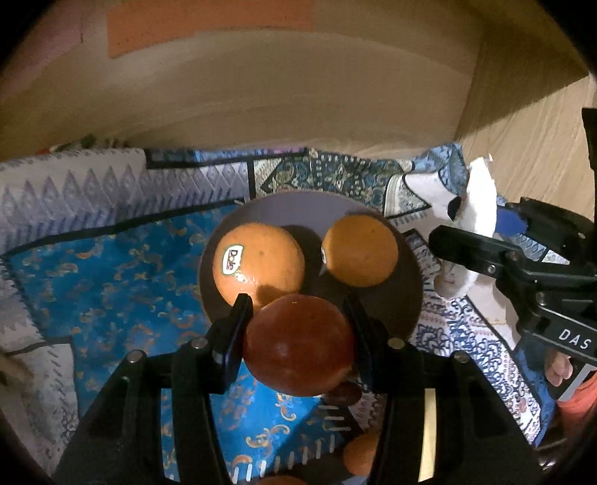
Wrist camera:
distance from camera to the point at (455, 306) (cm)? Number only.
18.4
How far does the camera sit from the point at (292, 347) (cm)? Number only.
7.6
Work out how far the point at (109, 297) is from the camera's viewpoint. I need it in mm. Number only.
153
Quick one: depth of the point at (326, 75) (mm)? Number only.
206
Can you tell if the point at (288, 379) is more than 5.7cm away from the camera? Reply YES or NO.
YES.
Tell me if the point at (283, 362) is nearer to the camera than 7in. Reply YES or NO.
YES.
